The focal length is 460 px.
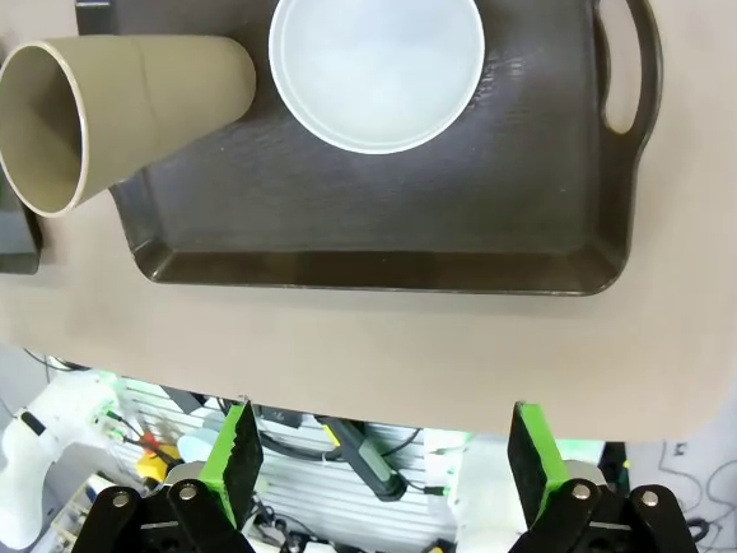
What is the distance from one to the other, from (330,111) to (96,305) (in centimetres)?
39.0

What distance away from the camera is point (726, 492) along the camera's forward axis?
4.660 feet

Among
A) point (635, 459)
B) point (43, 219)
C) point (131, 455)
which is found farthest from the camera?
point (635, 459)

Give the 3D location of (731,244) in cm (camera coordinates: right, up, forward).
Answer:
(25.1, 2.4, 25.0)

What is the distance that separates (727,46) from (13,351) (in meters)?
3.743

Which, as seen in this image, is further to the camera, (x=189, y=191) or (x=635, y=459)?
(x=635, y=459)

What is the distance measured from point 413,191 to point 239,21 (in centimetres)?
17.1

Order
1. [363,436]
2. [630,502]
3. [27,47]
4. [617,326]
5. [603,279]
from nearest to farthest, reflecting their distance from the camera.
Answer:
[630,502], [27,47], [603,279], [617,326], [363,436]

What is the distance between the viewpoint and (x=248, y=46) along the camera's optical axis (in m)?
0.287

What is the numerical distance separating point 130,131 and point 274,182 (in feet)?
0.482

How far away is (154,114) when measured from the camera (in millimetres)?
206

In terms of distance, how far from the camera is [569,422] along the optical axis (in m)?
0.357

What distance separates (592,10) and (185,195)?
329 millimetres

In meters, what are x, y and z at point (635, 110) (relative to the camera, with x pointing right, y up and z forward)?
(0.153, 0.096, 0.224)

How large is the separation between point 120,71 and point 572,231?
277 mm

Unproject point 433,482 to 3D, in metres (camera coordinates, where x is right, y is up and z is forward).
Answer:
(0.091, -0.289, 0.604)

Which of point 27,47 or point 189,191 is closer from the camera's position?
point 27,47

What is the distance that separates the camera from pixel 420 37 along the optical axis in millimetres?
248

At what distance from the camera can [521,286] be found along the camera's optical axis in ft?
0.943

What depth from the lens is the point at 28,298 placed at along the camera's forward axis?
53.5 centimetres

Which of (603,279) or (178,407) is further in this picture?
(178,407)

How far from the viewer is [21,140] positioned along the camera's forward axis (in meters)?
0.200

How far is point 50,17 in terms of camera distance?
318 millimetres
